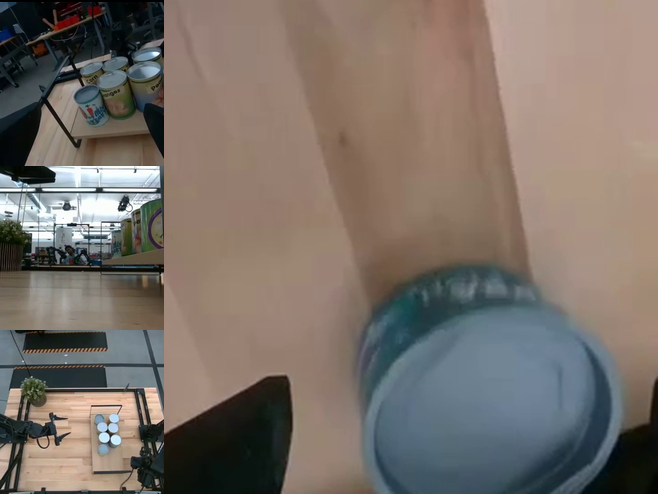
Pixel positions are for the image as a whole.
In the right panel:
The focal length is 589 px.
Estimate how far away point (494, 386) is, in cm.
13.2
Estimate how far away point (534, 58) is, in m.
0.14
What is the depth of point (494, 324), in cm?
12.5
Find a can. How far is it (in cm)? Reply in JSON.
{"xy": [483, 411], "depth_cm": 13.5}
